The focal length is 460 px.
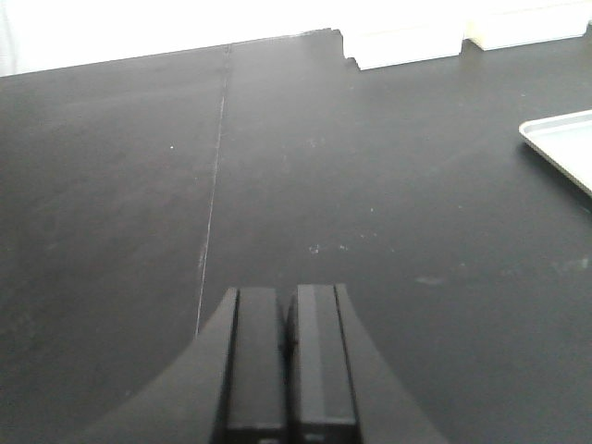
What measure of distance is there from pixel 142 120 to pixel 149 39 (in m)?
0.267

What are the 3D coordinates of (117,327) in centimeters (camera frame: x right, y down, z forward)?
(-11.0, 8.2, 29.7)

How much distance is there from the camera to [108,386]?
26.2 cm

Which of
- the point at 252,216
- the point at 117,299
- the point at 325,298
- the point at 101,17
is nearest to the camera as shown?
the point at 325,298

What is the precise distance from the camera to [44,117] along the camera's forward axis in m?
0.612

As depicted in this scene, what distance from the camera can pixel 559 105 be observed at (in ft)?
1.484

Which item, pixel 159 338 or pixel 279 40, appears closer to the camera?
pixel 159 338

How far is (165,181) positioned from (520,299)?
0.313 meters

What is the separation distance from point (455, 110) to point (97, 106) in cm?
45.4

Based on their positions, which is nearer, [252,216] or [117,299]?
[117,299]

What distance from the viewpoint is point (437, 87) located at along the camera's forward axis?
20.73 inches

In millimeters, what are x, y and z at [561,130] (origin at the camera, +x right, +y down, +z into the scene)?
(244, -63, 409)

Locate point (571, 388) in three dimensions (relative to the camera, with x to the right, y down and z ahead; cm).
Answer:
(14.0, 9.2, 22.7)

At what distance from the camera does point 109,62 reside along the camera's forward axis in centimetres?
76.6

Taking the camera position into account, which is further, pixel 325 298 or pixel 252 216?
pixel 252 216

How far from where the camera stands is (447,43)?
0.579m

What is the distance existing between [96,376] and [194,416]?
0.769ft

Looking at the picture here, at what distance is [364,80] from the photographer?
0.570 m

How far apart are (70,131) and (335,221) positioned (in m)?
0.381

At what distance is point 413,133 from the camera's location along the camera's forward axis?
1.470ft

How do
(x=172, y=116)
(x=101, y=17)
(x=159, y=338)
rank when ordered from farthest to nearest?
(x=101, y=17) → (x=172, y=116) → (x=159, y=338)

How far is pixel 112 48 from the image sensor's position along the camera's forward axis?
2.514 feet

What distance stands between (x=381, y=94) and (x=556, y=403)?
38.0 centimetres
